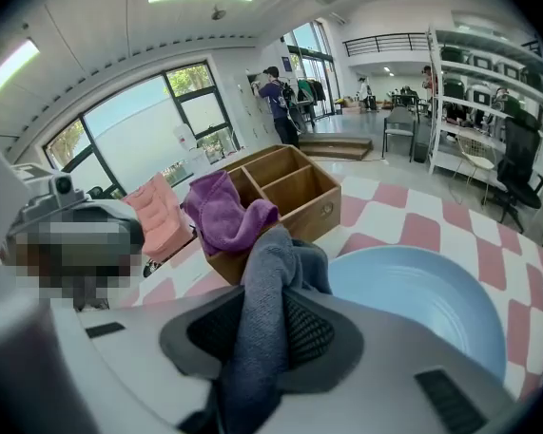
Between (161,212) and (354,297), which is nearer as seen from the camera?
(354,297)

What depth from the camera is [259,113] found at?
8.063ft

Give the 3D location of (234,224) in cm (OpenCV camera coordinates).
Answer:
(-3.6, 0.7, 13.6)

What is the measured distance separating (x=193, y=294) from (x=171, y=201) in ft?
4.57

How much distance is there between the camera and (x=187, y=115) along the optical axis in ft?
7.22

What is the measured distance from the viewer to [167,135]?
2.10m

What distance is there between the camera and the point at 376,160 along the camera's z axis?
189.9 cm

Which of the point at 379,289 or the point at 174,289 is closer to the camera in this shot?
the point at 379,289

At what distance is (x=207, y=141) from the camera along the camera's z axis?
2.71m

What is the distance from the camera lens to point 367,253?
0.15 metres

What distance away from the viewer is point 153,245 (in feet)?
3.49

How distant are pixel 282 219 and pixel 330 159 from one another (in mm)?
2623

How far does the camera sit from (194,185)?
139 millimetres

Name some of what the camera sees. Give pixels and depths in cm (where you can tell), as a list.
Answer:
- dark grey cloth (270, 258): 9.7 cm
- pale blue plate (425, 295)
- purple cloth (219, 210): 13.7 cm
- wooden divided box (297, 188): 21.9 cm

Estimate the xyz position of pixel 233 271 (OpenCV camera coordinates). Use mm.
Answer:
(-47, 67, 167)

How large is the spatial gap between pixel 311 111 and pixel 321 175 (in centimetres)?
460.6

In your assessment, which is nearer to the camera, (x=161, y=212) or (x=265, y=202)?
(x=265, y=202)

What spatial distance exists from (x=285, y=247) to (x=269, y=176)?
17.2 centimetres
